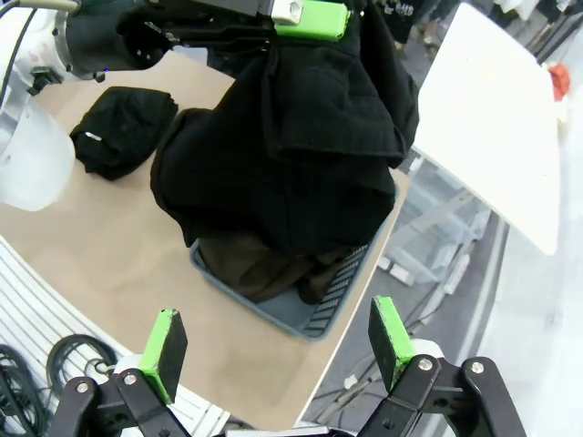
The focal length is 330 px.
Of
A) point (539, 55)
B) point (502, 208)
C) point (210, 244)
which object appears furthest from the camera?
point (539, 55)

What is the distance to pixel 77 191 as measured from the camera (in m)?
0.560

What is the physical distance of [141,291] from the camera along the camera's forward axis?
0.525 metres

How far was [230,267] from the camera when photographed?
0.464m

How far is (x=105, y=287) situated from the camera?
0.513m

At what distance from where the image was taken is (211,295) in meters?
0.547

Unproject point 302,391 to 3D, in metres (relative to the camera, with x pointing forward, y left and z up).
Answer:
(0.516, -0.021, -0.287)

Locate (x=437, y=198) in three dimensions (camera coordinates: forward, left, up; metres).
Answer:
(1.798, -0.854, 0.143)

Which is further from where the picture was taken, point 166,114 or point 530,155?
point 530,155

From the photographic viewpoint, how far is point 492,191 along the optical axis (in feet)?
2.544

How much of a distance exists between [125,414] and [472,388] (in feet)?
0.346

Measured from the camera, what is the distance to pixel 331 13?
15.7 cm

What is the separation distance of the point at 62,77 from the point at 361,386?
158.0 centimetres

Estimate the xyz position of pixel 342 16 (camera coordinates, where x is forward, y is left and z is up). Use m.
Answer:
(0.157, -0.029, 0.114)

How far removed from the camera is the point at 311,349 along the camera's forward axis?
545 millimetres

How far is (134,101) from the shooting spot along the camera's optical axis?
23.34 inches

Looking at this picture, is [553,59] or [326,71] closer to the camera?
[326,71]

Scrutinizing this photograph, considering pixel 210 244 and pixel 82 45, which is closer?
pixel 82 45

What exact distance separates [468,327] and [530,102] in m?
1.211

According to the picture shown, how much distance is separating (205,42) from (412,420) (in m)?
0.214

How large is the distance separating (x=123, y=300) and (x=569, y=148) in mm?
2288

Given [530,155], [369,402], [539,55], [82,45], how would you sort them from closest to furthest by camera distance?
1. [82,45]
2. [530,155]
3. [369,402]
4. [539,55]

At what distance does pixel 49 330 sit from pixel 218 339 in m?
0.425
